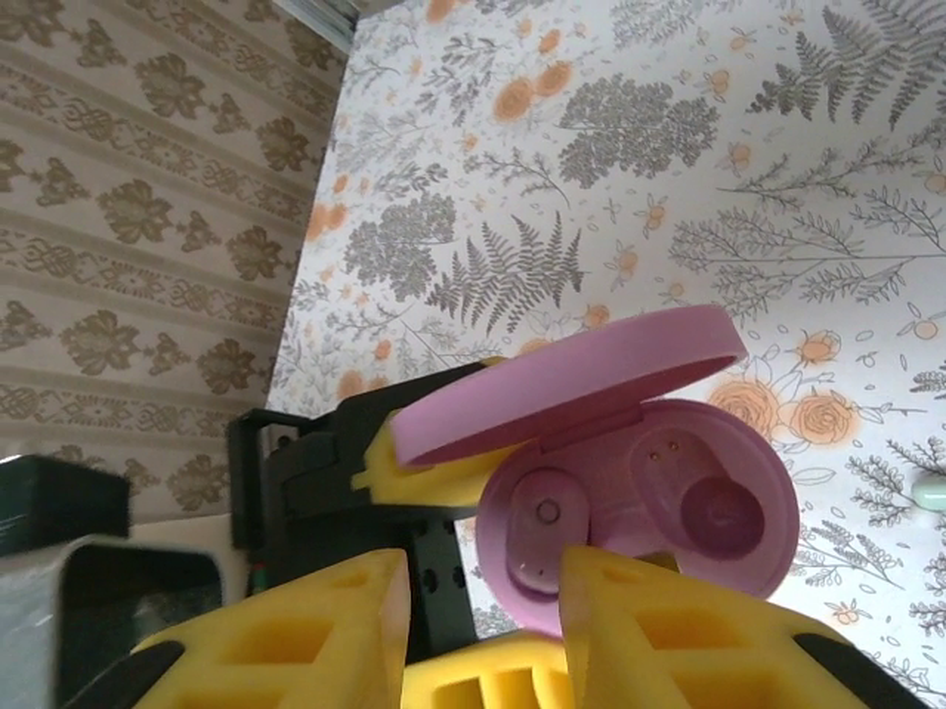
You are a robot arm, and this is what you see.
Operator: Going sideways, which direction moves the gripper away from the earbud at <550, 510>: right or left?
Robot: Left.
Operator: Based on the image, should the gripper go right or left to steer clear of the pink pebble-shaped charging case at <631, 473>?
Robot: Left.
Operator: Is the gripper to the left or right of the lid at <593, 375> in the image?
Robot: Left.
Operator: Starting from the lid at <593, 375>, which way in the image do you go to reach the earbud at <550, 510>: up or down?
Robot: Down.
